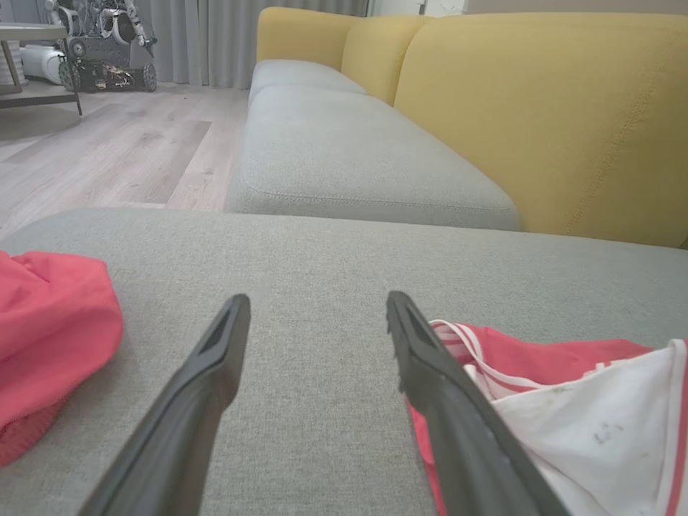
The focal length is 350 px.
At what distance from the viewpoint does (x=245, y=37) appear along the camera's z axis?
3.157 m

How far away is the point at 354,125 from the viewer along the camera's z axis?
2.956 feet

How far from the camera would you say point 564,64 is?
689 mm

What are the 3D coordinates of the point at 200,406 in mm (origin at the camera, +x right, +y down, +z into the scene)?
(-29, 30, 68)

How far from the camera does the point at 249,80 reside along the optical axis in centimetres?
333.3

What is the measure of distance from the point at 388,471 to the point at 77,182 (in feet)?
4.959

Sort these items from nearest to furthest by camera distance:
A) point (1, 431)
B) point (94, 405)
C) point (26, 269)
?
point (1, 431) < point (94, 405) < point (26, 269)

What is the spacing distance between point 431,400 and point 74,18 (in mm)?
3780

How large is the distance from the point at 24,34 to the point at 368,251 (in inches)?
78.41

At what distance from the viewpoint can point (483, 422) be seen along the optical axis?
0.065 m

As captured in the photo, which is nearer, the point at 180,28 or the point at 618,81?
the point at 618,81

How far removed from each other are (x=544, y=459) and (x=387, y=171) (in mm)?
564

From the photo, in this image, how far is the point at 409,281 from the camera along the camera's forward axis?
33.1 centimetres

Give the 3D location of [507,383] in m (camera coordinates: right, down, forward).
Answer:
(0.097, 0.075, 0.211)

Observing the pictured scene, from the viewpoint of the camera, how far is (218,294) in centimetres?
27.9

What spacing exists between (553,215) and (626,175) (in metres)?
0.125

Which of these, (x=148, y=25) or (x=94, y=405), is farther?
(x=148, y=25)

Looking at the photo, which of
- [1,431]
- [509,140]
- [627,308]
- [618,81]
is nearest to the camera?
[1,431]

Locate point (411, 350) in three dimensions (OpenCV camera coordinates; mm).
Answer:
(16, 22, 84)

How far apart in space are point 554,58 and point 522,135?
149 mm

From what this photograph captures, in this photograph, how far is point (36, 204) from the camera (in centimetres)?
105.3

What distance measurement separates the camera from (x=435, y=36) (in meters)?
1.233

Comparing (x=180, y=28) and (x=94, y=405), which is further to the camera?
(x=180, y=28)
